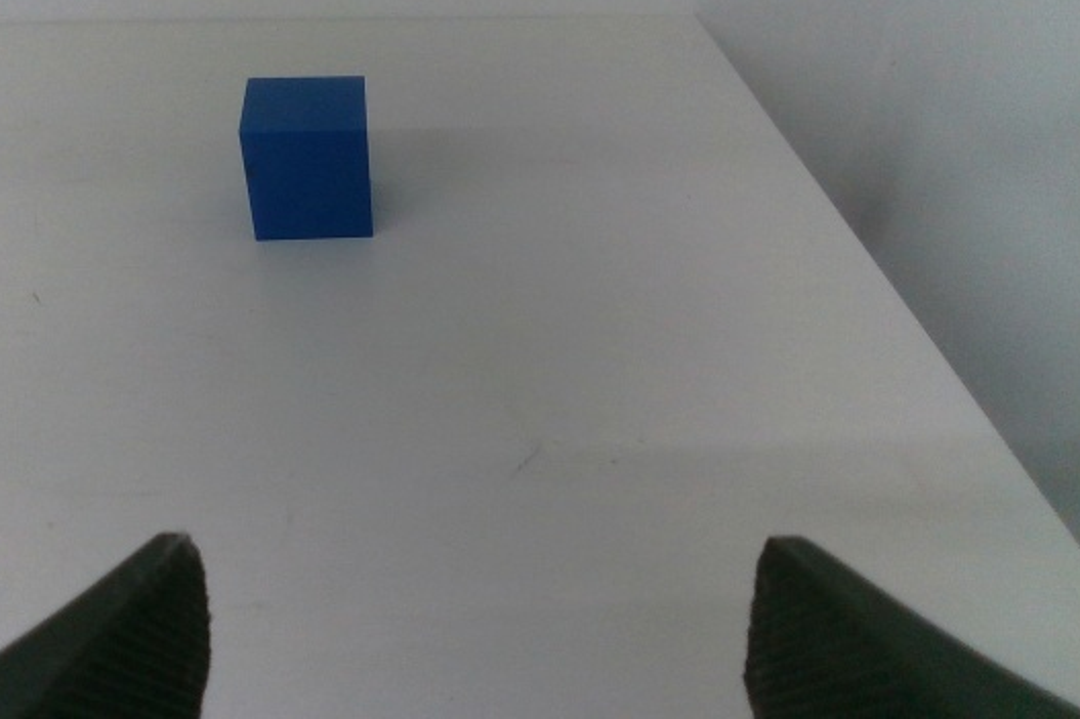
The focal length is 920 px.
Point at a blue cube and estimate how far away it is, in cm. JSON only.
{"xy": [304, 113], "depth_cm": 37.8}
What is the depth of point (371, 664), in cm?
23.7
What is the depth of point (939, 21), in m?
0.547
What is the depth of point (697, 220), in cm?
40.7
